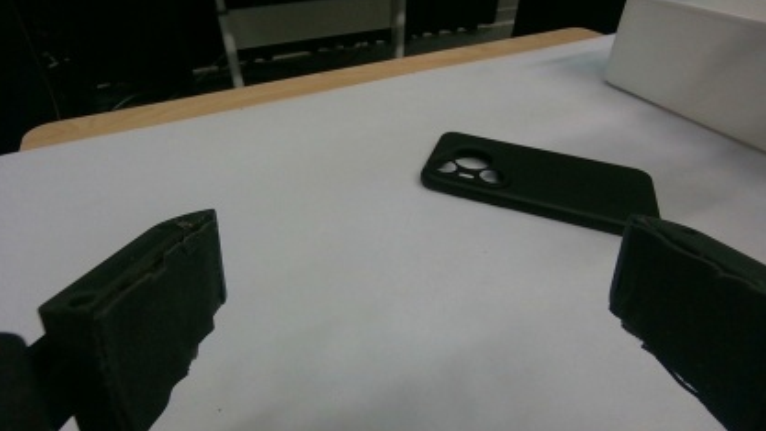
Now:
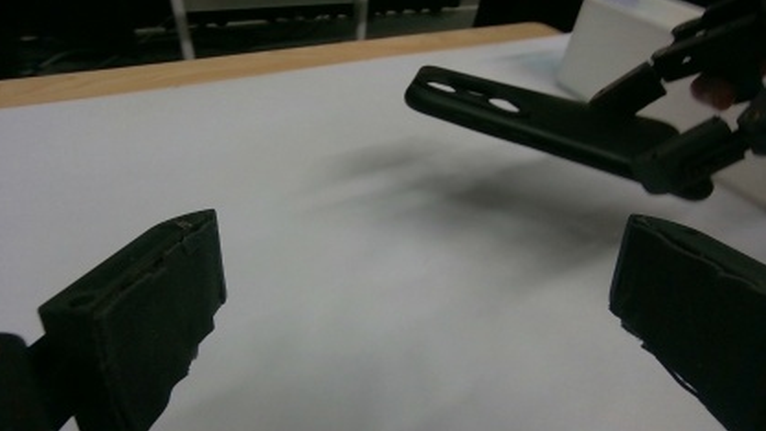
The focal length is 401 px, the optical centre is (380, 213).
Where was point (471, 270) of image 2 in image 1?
[531, 261]
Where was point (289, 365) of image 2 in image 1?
[363, 349]
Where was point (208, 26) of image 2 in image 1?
[256, 61]
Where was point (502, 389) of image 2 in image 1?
[572, 372]
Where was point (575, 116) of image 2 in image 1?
moved
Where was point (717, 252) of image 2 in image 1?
on the gripper
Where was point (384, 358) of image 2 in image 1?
[453, 343]
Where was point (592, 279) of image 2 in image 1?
hidden
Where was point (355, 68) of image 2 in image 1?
[402, 83]
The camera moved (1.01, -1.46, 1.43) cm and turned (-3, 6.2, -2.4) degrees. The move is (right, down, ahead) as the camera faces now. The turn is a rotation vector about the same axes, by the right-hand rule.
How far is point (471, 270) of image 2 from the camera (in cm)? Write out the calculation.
Match in image 1: (531, 261)
Lens distortion: small
Corrected for the turn = (531, 261) rotated by (3, -6.2, 2.4) degrees = (481, 244)
Shift in y = 244 - 270 = -26 px
Pixels from centre = 244 - 213 = 31 px
Depth = (focal length × move down - pixels from centre × move ahead) / shift = (401 × (-1.46) - 31 × 1.43) / (-26) = (-585.46 - 44.33) / (-26) = -629.79 / (-26) = 24.2 cm
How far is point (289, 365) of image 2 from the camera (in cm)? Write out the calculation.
Match in image 1: (363, 349)
Lens distortion: small
Corrected for the turn = (363, 349) rotated by (3, -6.2, 2.4) degrees = (315, 326)
Shift in y = 326 - 365 = -39 px
Pixels from centre = 326 - 213 = 113 px
Depth = (focal length × move down - pixels from centre × move ahead) / shift = (401 × (-1.46) - 113 × 1.43) / (-39) = (-585.46 - 161.59) / (-39) = -747.05 / (-39) = 19.2 cm
